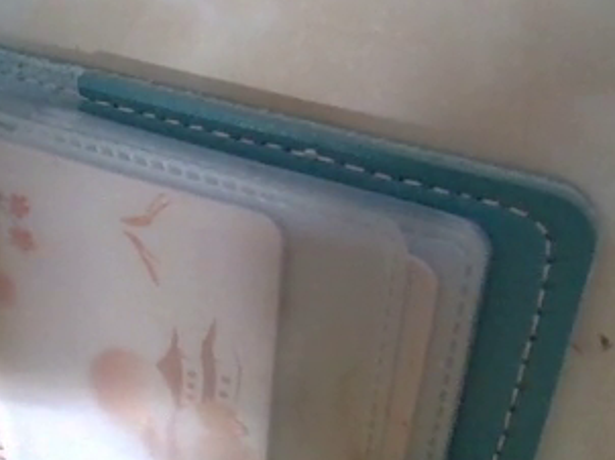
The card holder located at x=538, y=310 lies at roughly 80 mm from the camera.
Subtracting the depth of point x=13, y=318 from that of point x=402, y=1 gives -29 mm.
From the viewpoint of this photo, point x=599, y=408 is 83 mm away.
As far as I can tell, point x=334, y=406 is 90 mm from the camera.
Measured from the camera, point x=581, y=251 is 77 mm away.
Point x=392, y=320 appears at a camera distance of 83 mm.
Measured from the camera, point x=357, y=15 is 77 mm away.
